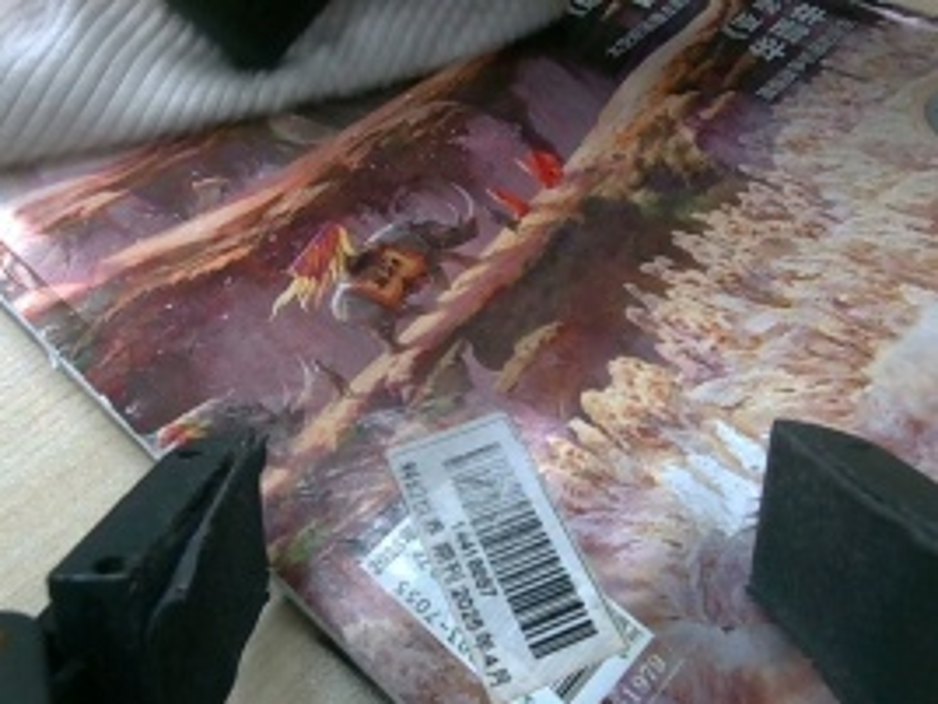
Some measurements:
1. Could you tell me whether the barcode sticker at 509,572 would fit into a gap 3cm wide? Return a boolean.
True
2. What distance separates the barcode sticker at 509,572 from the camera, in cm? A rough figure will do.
10cm
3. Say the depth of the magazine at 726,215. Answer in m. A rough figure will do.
0.14m
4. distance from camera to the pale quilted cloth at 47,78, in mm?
146mm
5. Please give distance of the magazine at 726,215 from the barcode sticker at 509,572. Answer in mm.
82mm
